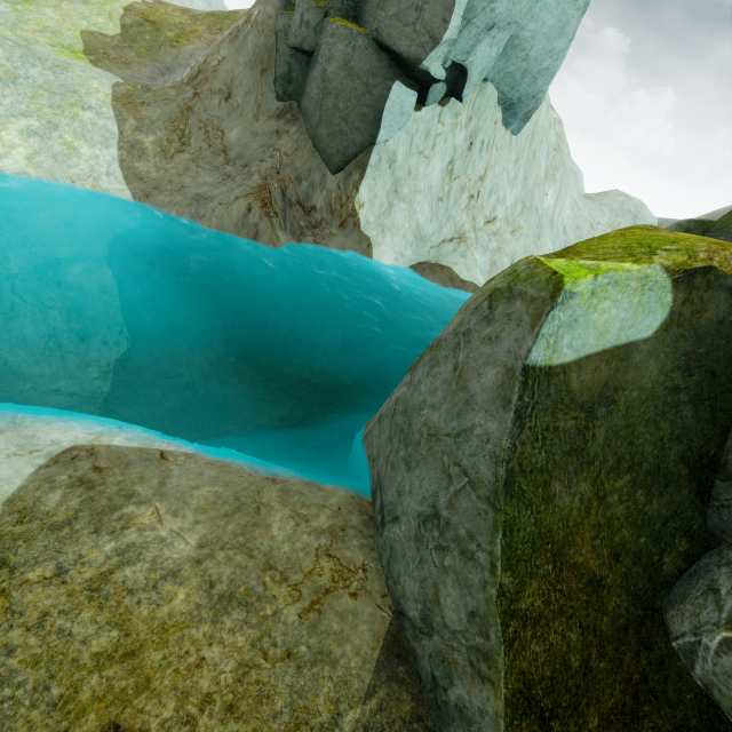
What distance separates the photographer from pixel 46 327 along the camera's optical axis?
1274cm

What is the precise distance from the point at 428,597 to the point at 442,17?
20.2m

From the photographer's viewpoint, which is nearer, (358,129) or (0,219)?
(0,219)

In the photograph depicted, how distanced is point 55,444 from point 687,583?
8676 millimetres

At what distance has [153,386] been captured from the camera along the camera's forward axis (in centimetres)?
1414

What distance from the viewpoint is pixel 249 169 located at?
16219 mm

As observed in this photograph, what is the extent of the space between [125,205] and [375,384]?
12.7 m

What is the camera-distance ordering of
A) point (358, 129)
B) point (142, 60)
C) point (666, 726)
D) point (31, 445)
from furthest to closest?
1. point (142, 60)
2. point (358, 129)
3. point (31, 445)
4. point (666, 726)

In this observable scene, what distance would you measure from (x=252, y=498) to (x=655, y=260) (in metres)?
6.56

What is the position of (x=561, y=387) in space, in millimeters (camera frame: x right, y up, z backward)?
(2258, -245, -4238)

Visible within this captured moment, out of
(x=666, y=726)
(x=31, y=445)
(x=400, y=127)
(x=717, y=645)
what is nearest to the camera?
(x=717, y=645)

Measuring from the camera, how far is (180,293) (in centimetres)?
1532

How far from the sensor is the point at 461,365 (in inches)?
202

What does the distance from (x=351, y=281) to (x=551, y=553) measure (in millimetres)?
15444

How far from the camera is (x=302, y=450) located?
36.7ft

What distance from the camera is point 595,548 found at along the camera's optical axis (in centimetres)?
418

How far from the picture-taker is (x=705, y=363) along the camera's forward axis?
4168 mm

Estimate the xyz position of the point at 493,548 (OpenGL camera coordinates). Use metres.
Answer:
(1.48, -2.11, -4.24)

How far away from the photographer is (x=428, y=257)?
19.9m

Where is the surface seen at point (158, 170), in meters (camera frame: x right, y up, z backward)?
(-9.00, 8.46, -15.88)

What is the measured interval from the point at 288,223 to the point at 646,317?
51.1ft

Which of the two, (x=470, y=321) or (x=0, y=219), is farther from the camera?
(x=0, y=219)

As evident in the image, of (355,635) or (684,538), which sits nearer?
(684,538)
